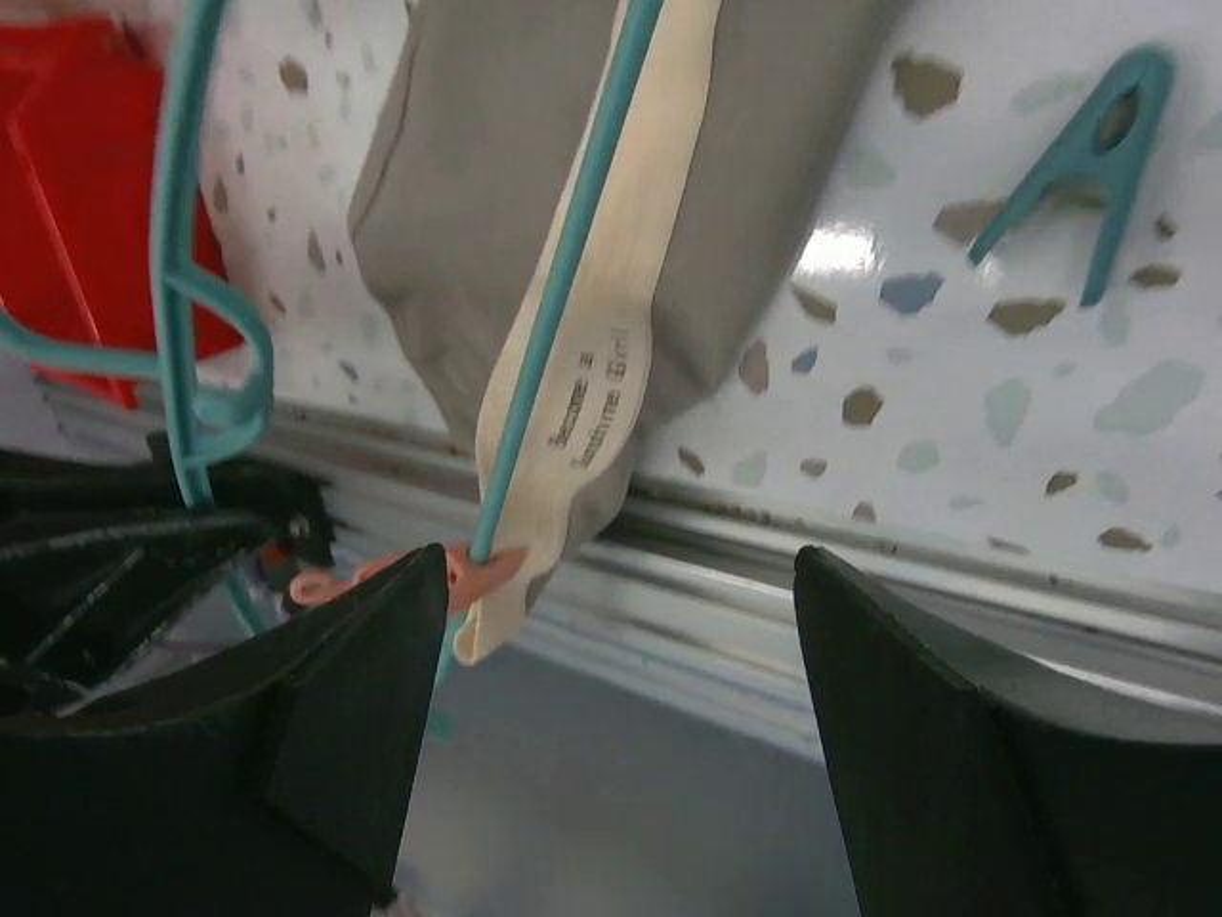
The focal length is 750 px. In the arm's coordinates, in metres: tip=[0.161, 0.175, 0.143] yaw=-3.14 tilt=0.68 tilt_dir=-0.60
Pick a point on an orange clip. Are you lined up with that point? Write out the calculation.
Orange clip: at (472, 581)
Going straight down, the gripper lands at: (849, 358)
Offset right in the image ≈ -0.094 m
Offset up in the image ≈ -0.076 m
Image right, in the arm's axes = (cos(yaw), sin(yaw)) = (cos(-3.14), sin(-3.14)) = (-1.000, -0.002)
Image up, in the arm's axes = (-sin(yaw), cos(yaw)) = (0.002, -1.000)
Move = offset right · image right + offset up · image up = -0.094 · (-1.000, -0.002) + (-0.076) · (0.002, -1.000) = (0.094, 0.076) m
Target = tip + move = (0.161, 0.175) + (0.094, 0.076) = (0.255, 0.251) m
Length of the move = √(0.094² + 0.076²) = 0.121 m
Lined up (within 0.02 m)? 0.121 ≥ 0.02, so no
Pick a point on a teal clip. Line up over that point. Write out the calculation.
Teal clip: at (1100, 153)
Going straight down, the gripper lands at: (849, 358)
Offset right in the image ≈ 0.057 m
Offset up in the image ≈ 0.068 m
Image right, in the arm's axes = (cos(yaw), sin(yaw)) = (cos(-3.14), sin(-3.14)) = (-1.000, -0.002)
Image up, in the arm's axes = (-sin(yaw), cos(yaw)) = (0.002, -1.000)
Move = offset right · image right + offset up · image up = 0.057 · (-1.000, -0.002) + 0.068 · (0.002, -1.000) = (-0.057, -0.068) m
Target = tip + move = (0.161, 0.175) + (-0.057, -0.068) = (0.104, 0.107) m
Length of the move = √((-0.057)² + (-0.068)²) = 0.089 m
Lined up already (within 0.02 m)? 0.089 ≥ 0.02, so no
